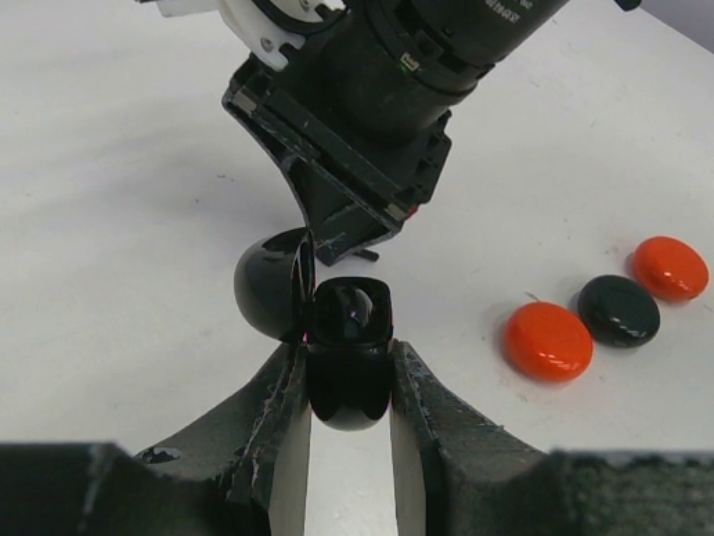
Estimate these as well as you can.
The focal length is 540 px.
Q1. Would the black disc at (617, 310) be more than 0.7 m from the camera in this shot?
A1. Nope

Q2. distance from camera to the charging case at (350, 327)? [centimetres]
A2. Around 12.0 cm

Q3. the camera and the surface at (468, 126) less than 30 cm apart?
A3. Nope

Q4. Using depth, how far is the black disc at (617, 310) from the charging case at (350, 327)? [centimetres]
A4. Around 25.6 cm

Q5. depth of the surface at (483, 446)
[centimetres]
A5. Around 7.7 cm

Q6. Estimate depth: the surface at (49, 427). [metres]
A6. Around 0.236 m

